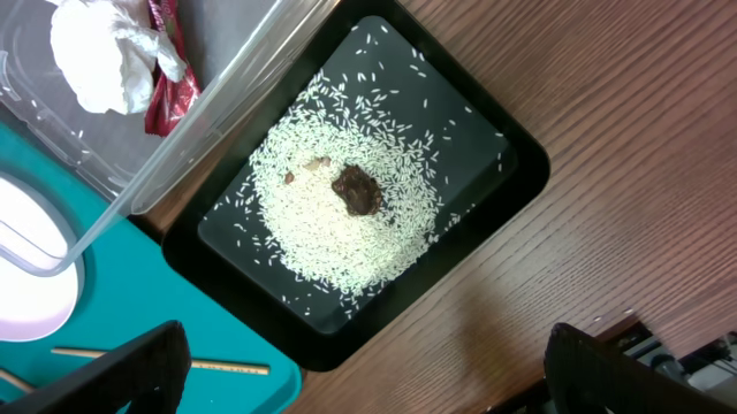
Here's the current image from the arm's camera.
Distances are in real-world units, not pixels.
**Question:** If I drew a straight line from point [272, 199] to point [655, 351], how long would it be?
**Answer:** That's roughly 37.4 centimeters.

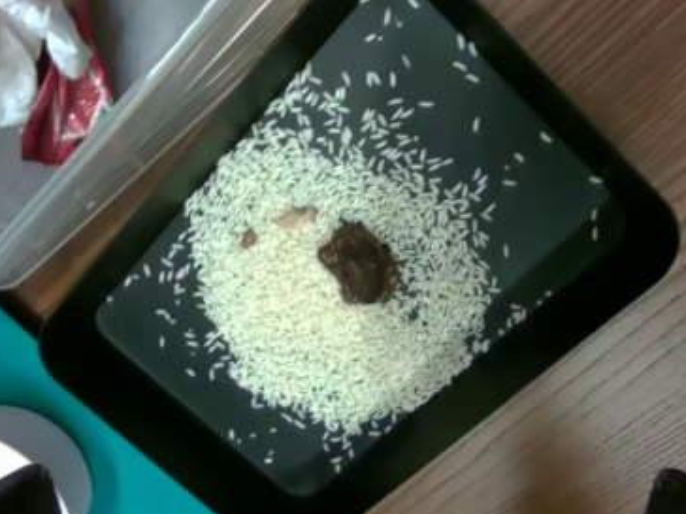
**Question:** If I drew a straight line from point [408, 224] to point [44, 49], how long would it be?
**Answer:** That's roughly 18.8 centimeters.

